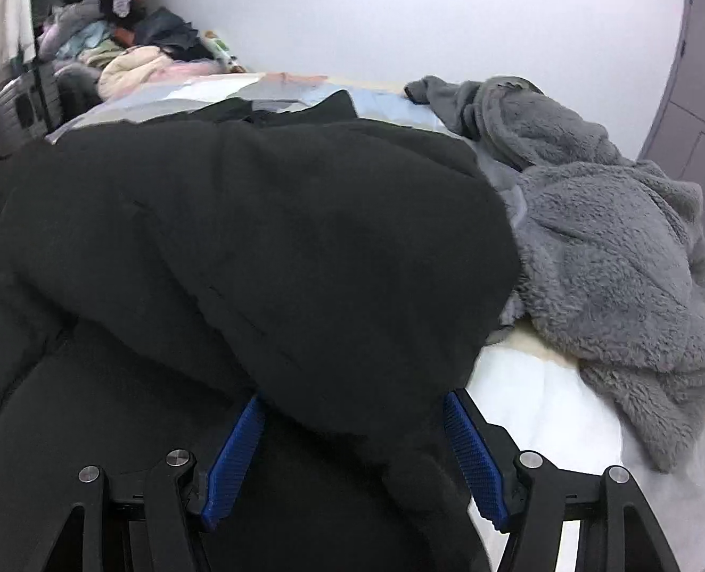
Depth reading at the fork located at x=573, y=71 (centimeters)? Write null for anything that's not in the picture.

null

